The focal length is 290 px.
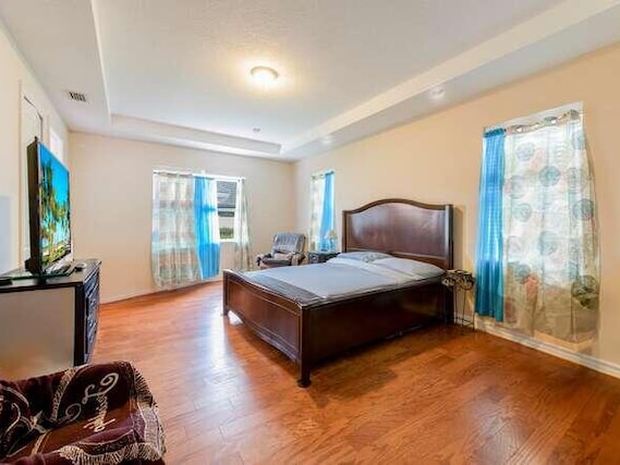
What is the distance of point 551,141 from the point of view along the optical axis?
7.83ft

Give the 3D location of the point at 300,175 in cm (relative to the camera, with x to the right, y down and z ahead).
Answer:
(-19, -117, 604)

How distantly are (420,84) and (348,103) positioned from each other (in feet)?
3.15

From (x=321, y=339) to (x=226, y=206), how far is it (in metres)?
3.98

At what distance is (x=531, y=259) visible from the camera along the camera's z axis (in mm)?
2531

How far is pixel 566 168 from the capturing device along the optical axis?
231 centimetres

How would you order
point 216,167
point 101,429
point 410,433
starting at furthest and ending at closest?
1. point 216,167
2. point 410,433
3. point 101,429

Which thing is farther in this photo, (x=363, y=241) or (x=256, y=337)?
(x=363, y=241)

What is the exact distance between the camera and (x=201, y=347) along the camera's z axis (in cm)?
279

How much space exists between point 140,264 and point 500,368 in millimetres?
4831

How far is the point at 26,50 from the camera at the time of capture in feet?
7.43

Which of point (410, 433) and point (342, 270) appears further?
point (342, 270)

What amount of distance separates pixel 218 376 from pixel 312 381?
73 centimetres

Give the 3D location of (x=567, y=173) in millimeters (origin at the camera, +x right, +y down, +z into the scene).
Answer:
(2110, -483, 2290)

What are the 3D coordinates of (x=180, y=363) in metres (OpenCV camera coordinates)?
(-1.08, 1.09, 2.51)

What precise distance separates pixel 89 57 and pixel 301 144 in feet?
9.72

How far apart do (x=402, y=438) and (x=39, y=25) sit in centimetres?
337

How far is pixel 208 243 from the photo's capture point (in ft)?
17.3

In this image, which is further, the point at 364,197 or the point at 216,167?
the point at 216,167

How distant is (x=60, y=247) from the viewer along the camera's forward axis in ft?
7.91

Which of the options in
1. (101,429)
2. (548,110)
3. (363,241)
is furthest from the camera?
(363,241)

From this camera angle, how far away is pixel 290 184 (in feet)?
20.6

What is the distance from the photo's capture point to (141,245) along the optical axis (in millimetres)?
4679
